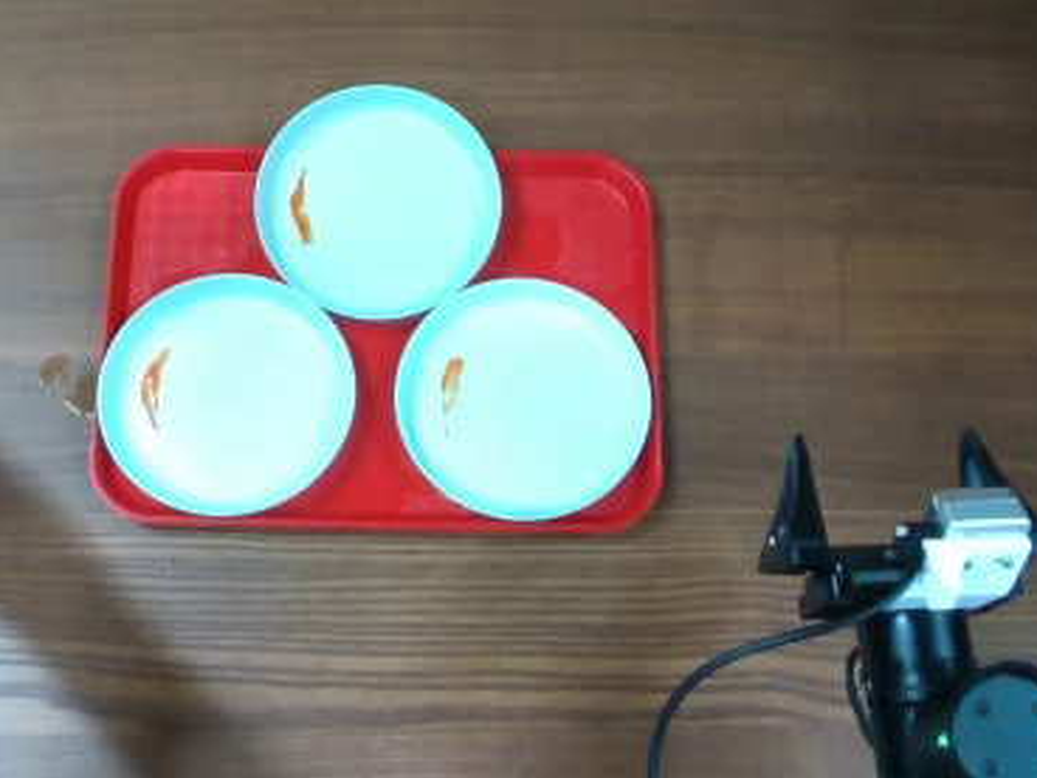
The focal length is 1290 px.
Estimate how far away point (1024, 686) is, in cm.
59.5
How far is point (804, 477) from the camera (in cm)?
71.6
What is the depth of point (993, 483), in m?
0.71
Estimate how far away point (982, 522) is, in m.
0.74
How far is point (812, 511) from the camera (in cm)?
70.0
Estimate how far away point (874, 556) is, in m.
0.68
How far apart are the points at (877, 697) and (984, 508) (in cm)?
13.9
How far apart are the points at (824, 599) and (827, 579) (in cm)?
1.3
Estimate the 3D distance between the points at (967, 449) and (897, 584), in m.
0.11
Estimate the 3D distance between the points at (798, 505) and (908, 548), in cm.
6.0
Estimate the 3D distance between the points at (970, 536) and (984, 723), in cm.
18.1
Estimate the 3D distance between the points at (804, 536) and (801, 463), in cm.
5.2
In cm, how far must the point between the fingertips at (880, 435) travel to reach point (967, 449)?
4.9
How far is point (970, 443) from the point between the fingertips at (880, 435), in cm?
4.9
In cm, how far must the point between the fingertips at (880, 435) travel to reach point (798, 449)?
5.4
